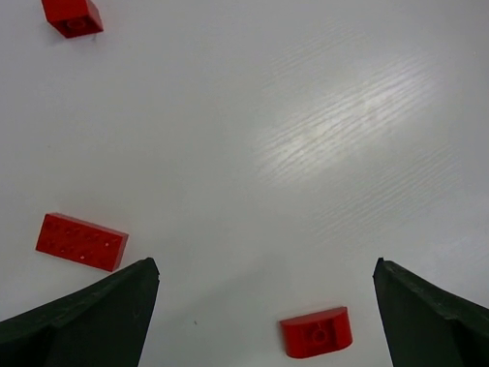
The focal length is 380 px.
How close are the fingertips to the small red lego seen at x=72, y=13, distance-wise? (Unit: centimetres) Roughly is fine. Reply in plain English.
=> The fingertips are 27cm from the small red lego seen at x=72, y=13.
